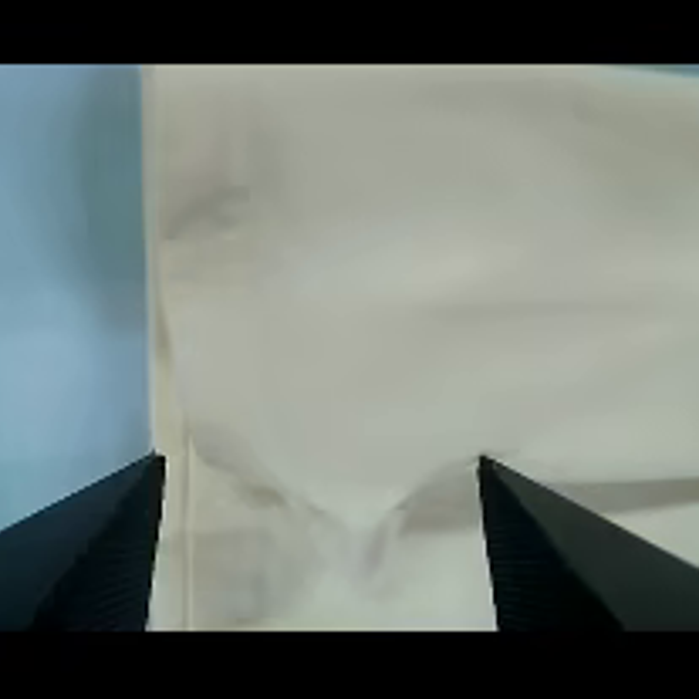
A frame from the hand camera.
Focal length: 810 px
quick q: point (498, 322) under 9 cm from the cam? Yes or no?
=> No
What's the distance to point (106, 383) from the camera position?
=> 18.9 cm
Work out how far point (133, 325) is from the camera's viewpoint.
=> 18.9 cm
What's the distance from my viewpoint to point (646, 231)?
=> 22.2 cm
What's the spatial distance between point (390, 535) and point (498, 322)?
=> 6.5 cm
